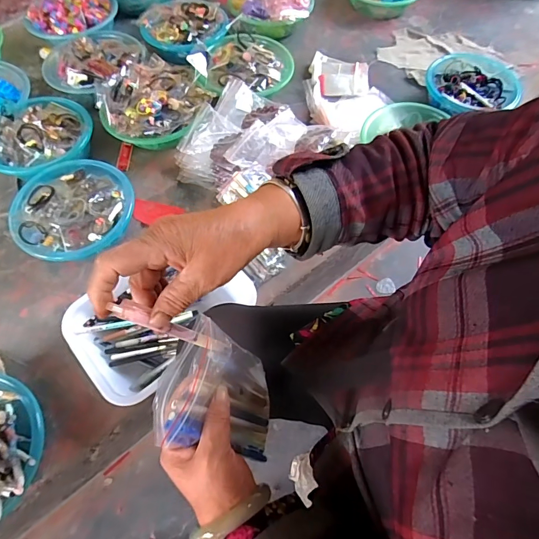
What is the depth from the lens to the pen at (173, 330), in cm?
31.6
